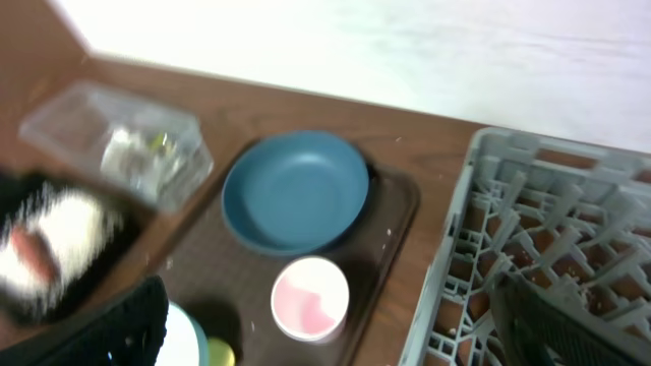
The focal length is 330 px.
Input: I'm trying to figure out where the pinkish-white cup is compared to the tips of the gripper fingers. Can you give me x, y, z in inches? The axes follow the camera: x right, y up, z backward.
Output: (-0.5, -3.8, -11.3)
